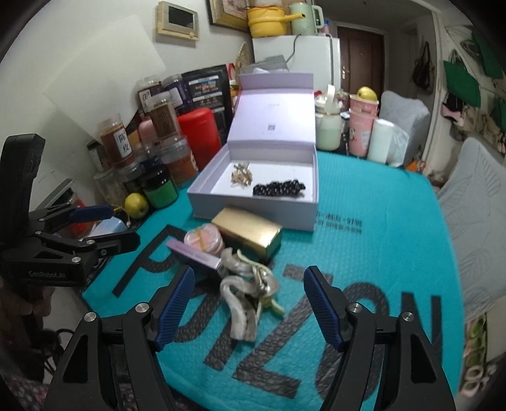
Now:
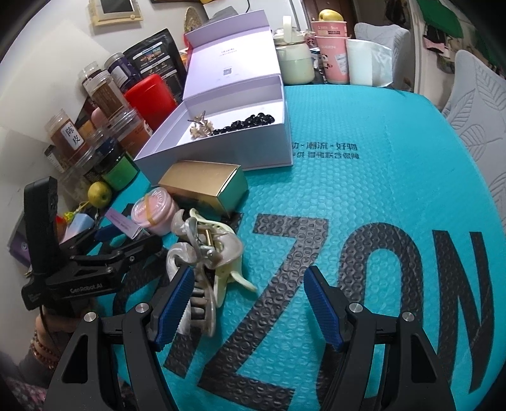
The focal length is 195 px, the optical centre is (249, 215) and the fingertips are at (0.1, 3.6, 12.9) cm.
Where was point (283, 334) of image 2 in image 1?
[297, 343]
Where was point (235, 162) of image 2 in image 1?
[275, 220]
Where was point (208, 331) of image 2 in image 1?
[250, 338]
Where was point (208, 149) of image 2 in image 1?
[255, 205]
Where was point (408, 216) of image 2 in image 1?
[386, 280]
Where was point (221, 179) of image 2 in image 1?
[269, 234]
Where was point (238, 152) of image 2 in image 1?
[279, 214]
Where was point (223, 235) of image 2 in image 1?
[266, 275]
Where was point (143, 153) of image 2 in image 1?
[194, 187]
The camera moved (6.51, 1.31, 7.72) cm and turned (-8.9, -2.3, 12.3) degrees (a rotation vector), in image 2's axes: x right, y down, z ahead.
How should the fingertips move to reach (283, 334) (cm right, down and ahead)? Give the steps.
Same point in image 1: (297, 343)
Lens distortion: too large to triangulate
Depth: about 12.6 cm
Right of the camera: about 2.6 cm
Down from the camera: about 8.9 cm
Offset = (right, down, depth) - fingertips = (2.6, 8.9, 12.6) - (0.1, 3.6, 12.9) = (2.5, 5.3, -0.3) cm
Between the fingers? no
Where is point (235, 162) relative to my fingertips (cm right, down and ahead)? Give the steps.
Same point in image 1: (275, 220)
Lens distortion: small
Without the rotation = (275, 220) rotated by (8.9, 2.3, -12.3) degrees = (280, 183)
Shift in x = 280 - 235 = 45 px
Pixels from centre = 280 - 249 = 31 px
Depth = (focal length * move right - pixels from centre * move ahead) / shift = (195 * 6.51 - 31 * 7.72) / 45 = (1269.45 - 239.32) / 45 = 1030.13 / 45 = 22.9 cm
Right of the camera: about -1.6 cm
Down from the camera: about -6.5 cm
Offset = (right, down, depth) - fingertips = (-1.6, -6.5, 22.9) - (0.1, 3.6, 12.9) = (-1.7, -10.1, 10.0) cm
Between the fingers? no
